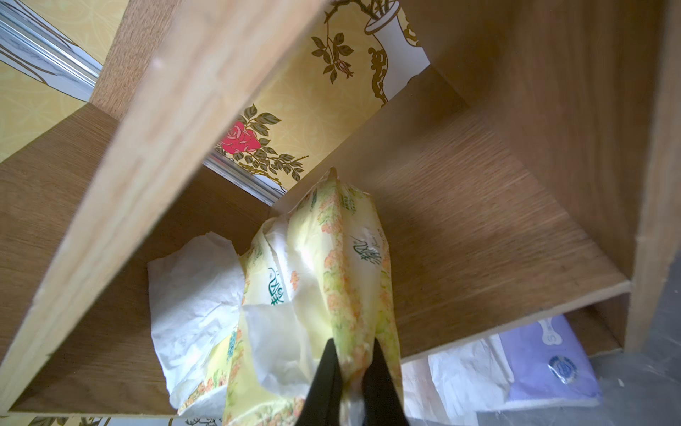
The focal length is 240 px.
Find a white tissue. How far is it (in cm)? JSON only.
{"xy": [197, 281], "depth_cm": 21.6}
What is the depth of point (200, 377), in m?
0.18
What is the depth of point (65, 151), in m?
0.22
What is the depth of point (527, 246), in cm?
13.0
